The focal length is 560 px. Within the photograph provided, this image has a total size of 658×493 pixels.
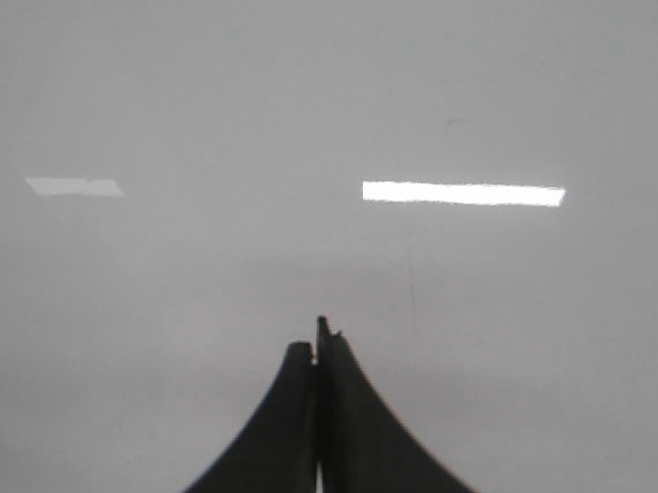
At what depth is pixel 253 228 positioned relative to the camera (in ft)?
1.04

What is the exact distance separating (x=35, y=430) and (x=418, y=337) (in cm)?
23.5

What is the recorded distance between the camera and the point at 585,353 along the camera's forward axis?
0.932 feet

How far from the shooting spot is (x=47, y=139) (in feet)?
1.12

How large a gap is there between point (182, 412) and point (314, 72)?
0.21m

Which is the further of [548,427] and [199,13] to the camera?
[199,13]

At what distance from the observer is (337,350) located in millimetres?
107

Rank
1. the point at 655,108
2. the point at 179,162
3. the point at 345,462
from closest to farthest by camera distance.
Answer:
the point at 345,462, the point at 655,108, the point at 179,162

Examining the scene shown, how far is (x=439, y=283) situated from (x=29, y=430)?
0.26 m

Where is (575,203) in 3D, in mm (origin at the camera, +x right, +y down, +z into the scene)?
(124, -22, 290)

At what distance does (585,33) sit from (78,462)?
1.208ft

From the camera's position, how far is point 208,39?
12.82 inches

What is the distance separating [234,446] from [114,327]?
278mm

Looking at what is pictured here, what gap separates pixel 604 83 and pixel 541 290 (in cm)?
11.0

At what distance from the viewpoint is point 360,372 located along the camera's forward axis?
98 mm

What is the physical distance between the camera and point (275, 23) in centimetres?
31.9

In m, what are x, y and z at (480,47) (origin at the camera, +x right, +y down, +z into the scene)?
(0.080, -0.106, 0.301)

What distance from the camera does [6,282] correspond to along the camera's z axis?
34.2 cm

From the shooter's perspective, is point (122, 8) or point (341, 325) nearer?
point (341, 325)

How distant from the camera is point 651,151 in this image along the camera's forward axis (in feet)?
0.94

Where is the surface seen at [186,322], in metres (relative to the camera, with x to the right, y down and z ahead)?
(-0.081, 0.043, 0.322)

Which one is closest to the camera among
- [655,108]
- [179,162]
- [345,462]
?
[345,462]
